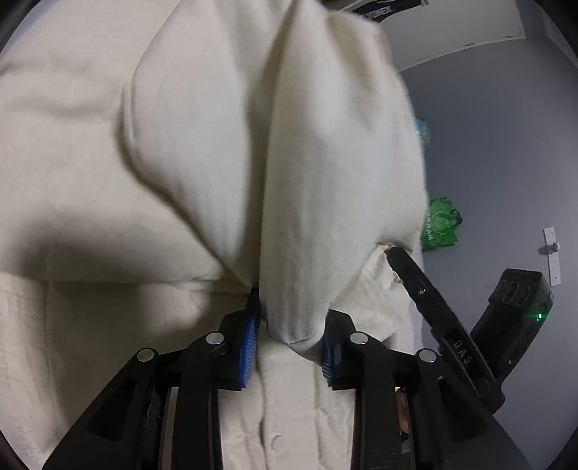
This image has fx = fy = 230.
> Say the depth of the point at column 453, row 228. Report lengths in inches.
46.7
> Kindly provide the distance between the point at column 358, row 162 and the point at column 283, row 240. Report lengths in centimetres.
4.5
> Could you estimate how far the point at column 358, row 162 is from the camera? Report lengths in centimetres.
8.6
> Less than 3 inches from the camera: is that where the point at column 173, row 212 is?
no
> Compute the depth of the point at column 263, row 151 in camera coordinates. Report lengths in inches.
4.2
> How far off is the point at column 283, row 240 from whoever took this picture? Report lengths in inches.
3.9
